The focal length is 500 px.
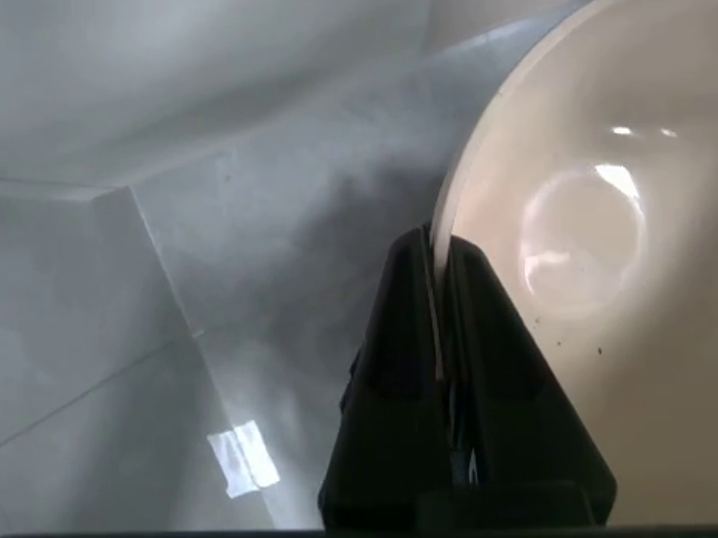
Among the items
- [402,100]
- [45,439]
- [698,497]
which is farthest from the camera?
[402,100]

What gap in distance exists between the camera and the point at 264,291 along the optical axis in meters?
0.76

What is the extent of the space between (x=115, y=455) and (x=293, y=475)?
36.4 cm

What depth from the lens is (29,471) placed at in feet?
1.40

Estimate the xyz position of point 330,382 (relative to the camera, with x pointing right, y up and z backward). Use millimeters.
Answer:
(-43, -179, -793)

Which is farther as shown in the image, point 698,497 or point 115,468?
point 115,468

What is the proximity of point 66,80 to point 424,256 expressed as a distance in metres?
0.32

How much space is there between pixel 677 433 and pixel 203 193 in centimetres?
68.0

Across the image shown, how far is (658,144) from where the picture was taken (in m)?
0.17

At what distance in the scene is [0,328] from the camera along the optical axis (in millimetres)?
447

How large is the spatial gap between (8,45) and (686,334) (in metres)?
0.35

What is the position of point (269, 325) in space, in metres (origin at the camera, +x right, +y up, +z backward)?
(-0.134, -0.086, -0.771)

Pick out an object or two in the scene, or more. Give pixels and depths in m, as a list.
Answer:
- bowl [677,253]: 0.179 m

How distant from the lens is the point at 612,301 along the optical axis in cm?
18.4

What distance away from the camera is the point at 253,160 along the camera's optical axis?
72.8 centimetres

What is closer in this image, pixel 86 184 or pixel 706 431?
pixel 706 431

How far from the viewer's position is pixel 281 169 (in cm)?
72.8

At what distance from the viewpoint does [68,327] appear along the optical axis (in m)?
0.53
